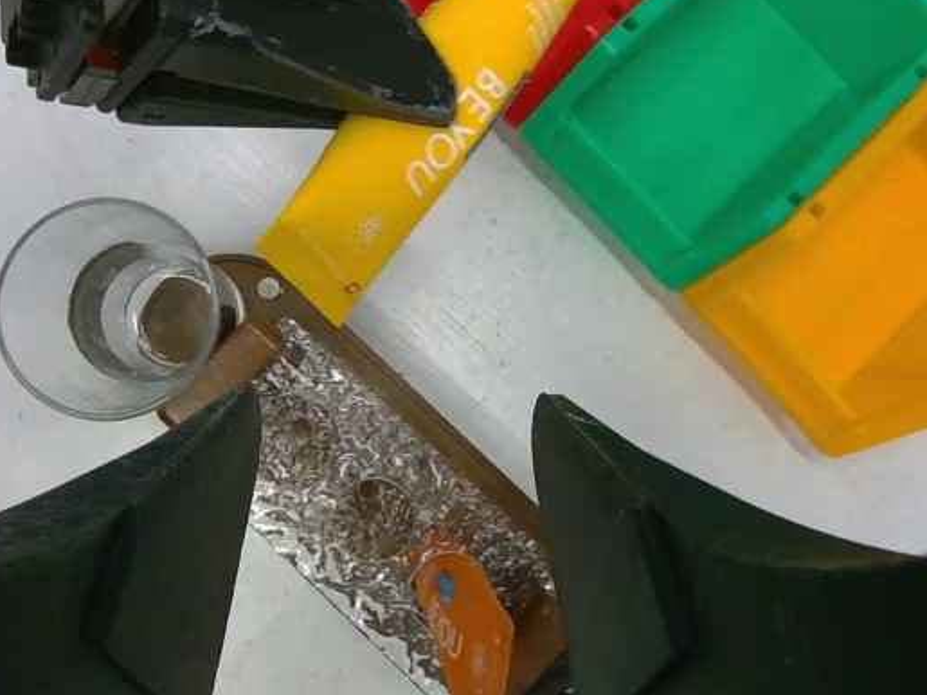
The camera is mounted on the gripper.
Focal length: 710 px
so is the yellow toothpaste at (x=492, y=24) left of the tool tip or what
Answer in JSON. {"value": false}
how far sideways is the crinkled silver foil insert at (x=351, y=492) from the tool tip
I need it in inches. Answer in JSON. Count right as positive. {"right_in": -0.8}
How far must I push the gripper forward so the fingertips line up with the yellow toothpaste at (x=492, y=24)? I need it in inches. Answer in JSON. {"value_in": 3.8}
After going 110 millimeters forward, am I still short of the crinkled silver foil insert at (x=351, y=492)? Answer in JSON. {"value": false}
